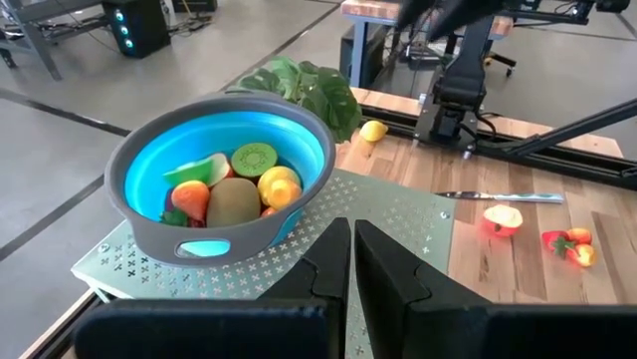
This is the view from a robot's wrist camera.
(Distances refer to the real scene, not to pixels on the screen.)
distance the point at (104, 192) and the point at (148, 85)
No need to be exact. Use a full sentence.

As the crow flies, the point at (104, 192) to the point at (148, 85) is 1.4 metres.

distance the point at (555, 50) and the point at (408, 206)
No need to be exact. Use a full sentence.

As the crow flies, the point at (555, 50) to the point at (408, 206) is 4.0 metres.

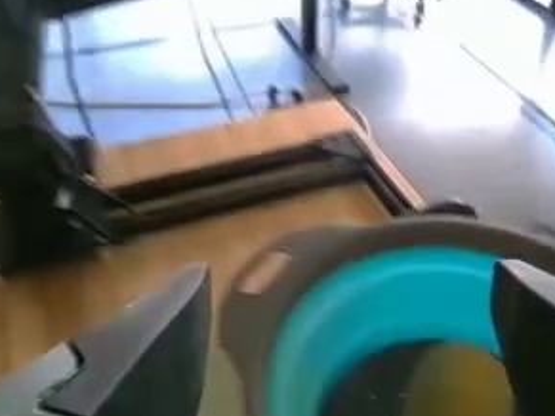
distance the point at (222, 16) and the point at (349, 338)
No need to be exact. Use a full sentence.

As the crow flies, the point at (222, 16) to the point at (349, 338) is 3.0 metres.

distance the point at (308, 176) and the point at (414, 304)
No need to be exact. Use a full sentence.

As the crow flies, the point at (308, 176) to the point at (414, 304) is 0.4 metres.

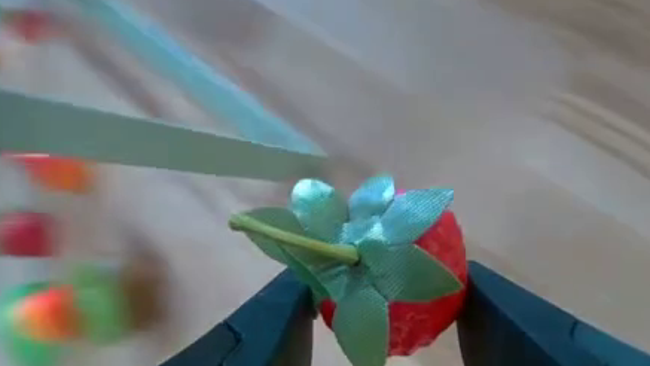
distance the point at (439, 319) and the point at (194, 212)
No need to be exact. Use a full sentence.

As the crow flies, the point at (439, 319) to the point at (194, 212) is 0.2 metres.

distance the point at (400, 113) and the point at (152, 335)
No need to be exact. Use a full sentence.

As the crow flies, the point at (400, 113) to the point at (152, 335) is 0.2 metres.

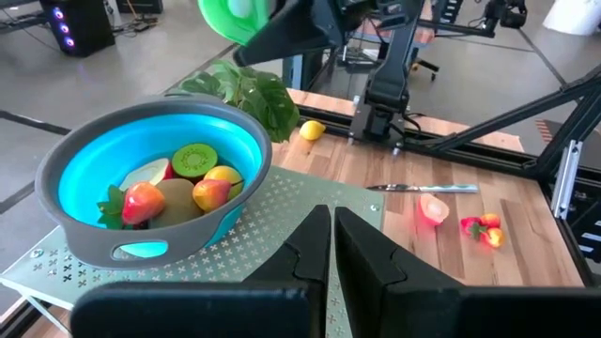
distance the point at (165, 254) and the point at (527, 68)
No need to be exact. Use a full sentence.

As the crow flies, the point at (165, 254) to the point at (527, 68) is 4.4 metres.

distance the point at (193, 84) and the point at (174, 247)
No need to be exact. Use a full sentence.

As the crow flies, the point at (193, 84) to the point at (174, 247) is 0.3 metres.

